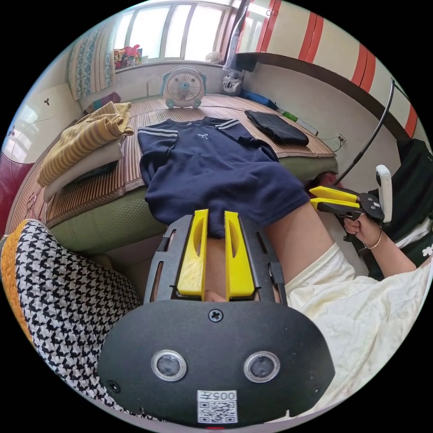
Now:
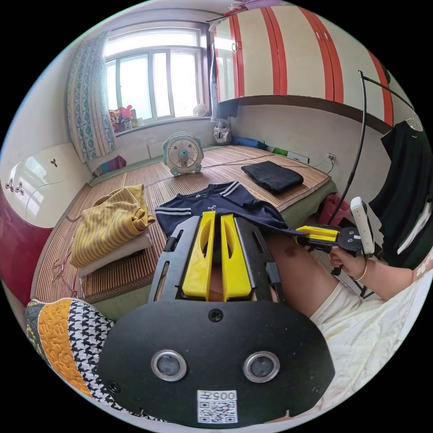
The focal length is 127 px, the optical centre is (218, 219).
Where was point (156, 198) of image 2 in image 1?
[143, 123]
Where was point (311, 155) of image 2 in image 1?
[321, 130]
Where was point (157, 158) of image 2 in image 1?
[154, 96]
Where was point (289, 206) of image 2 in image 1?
[289, 156]
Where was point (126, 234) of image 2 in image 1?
[97, 139]
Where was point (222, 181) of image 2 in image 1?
[220, 117]
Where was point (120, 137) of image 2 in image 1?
[120, 73]
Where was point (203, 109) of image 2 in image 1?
[217, 57]
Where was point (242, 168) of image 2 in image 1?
[246, 111]
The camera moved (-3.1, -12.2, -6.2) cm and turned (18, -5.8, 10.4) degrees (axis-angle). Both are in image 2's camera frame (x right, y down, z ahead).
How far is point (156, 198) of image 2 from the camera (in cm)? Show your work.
Same point in image 1: (143, 123)
Lens distortion: too large to triangulate
Estimated depth ≈ 69.2 cm
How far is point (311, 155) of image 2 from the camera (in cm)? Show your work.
Same point in image 1: (321, 130)
Lens distortion: too large to triangulate
Estimated depth ≈ 116.3 cm
